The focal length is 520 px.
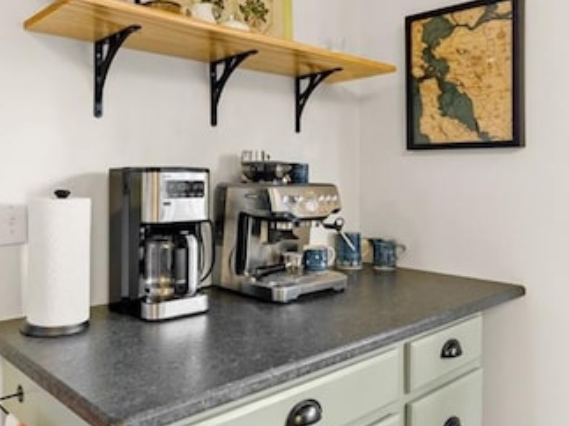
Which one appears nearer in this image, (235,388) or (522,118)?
(235,388)

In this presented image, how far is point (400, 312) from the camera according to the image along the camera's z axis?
148cm

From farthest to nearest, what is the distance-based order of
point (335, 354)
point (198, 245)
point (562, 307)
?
point (562, 307) > point (198, 245) > point (335, 354)

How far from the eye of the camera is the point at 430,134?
6.80 feet

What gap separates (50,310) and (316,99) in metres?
1.37

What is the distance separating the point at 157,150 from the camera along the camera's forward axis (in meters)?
1.59

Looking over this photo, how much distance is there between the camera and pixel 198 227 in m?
1.47

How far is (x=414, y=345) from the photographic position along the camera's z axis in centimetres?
142

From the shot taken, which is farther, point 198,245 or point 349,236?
point 349,236

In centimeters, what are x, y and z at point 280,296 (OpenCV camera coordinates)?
(-2, 24, 151)

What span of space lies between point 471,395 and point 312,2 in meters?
1.51

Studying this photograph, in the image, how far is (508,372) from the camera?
6.44 ft

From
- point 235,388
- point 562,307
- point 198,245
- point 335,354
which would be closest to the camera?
point 235,388

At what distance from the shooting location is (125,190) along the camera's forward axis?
134 centimetres

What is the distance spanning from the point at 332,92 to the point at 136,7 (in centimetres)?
115

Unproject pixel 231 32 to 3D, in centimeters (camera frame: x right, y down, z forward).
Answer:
(-15, -50, 141)

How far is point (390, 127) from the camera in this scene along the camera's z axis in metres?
2.20

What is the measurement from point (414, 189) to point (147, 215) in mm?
1202

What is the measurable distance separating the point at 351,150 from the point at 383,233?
37cm

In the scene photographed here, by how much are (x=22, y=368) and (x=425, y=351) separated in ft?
3.26

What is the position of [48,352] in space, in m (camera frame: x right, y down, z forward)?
(-0.49, 0.29, 1.05)

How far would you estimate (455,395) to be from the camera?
1.60 meters

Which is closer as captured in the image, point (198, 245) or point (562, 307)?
point (198, 245)
